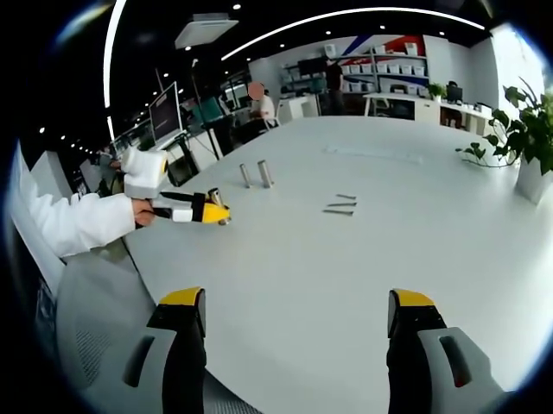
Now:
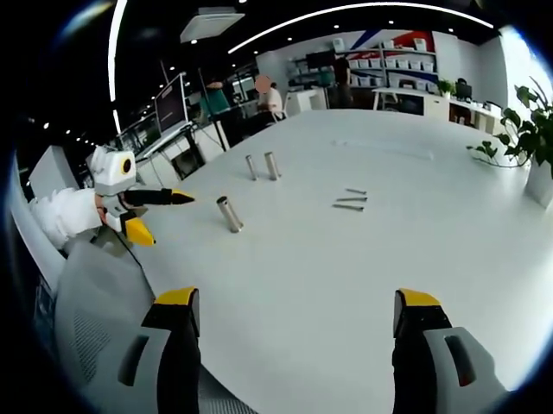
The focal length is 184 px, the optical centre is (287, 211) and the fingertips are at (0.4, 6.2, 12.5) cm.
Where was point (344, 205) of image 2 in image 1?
[335, 210]
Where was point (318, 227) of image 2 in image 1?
[310, 231]
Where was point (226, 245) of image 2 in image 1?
[222, 250]
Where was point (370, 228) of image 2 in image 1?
[360, 231]
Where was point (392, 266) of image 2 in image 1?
[384, 267]
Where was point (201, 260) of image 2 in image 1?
[199, 265]
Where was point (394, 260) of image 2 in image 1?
[385, 261]
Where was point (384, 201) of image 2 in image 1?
[375, 204]
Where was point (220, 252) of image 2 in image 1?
[217, 257]
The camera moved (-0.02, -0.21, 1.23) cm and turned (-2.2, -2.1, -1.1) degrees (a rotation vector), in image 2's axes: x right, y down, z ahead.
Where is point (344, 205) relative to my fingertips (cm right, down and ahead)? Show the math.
Match in image 1: (335, 210)
Lens distortion: small
Corrected for the turn = (335, 210) rotated by (2.2, 2.1, 1.1) degrees = (342, 204)
Shift in x = 342 − 344 = -2 px, too small to triangulate
Depth by eye ≈ 29.7 cm
Right of the camera ≈ 9.5 cm
Down from the camera ≈ -0.9 cm
Offset = (right, down, depth) − fingertips = (9.5, -0.9, 29.7) − (0.4, 6.2, 12.5) = (9.1, -7.1, 17.2) cm
Would the fingertips close on that exact spot? no
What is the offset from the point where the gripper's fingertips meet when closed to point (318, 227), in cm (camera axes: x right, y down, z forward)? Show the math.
Match in image 1: (310, 231)
Lens distortion: small
Corrected for the turn = (310, 231) rotated by (2.2, 2.1, 1.1) degrees = (316, 224)
Shift in y = 224 − 227 = -3 px, too small to triangulate
Depth by eye ≈ 27.4 cm
Right of the camera = (x − centre x) × depth / focal length = (318 − 287) × 27.4 / 184 = 4.6 cm
Down from the camera = (y − centre y) × depth / focal length = (227 − 211) × 27.4 / 184 = 2.4 cm
Offset = (right, down, depth) − fingertips = (4.6, 2.4, 27.4) − (0.4, 6.2, 12.5) = (4.2, -3.8, 14.9) cm
Would the fingertips close on that exact spot? no
